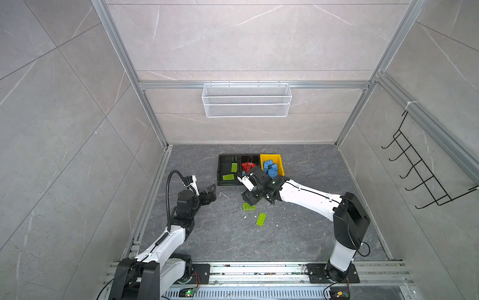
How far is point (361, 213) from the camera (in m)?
0.492
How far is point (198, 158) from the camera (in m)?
1.156
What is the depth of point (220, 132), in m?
1.189
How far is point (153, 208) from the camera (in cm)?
94.7
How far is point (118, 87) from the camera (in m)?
0.821
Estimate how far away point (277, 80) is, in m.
0.934
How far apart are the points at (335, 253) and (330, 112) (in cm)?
79.4
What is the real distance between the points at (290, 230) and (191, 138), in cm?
83.5
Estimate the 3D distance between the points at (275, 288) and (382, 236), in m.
0.603
